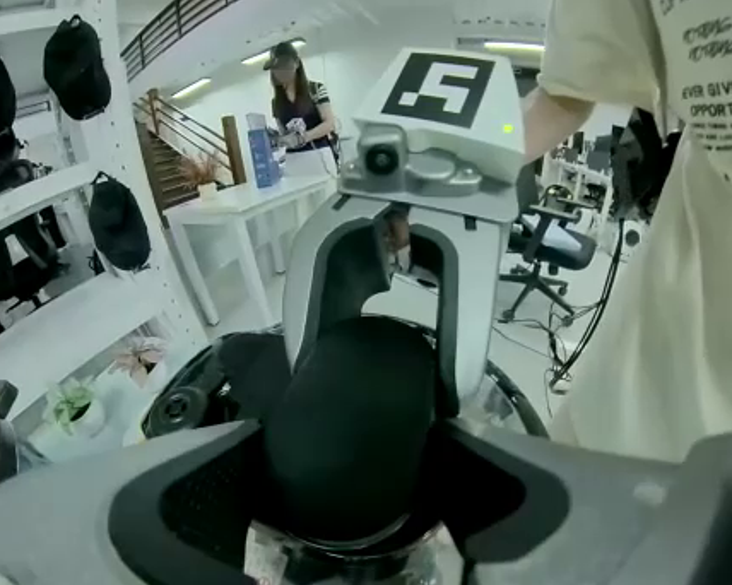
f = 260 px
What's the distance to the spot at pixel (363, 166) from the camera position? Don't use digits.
Thirteen centimetres.
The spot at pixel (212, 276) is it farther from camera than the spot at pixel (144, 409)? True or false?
True.
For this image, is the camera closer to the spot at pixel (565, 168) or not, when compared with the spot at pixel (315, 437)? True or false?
False.
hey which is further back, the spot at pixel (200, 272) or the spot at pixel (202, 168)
The spot at pixel (200, 272).
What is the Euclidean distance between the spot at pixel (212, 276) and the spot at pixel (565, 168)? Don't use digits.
Five hundred eleven centimetres.
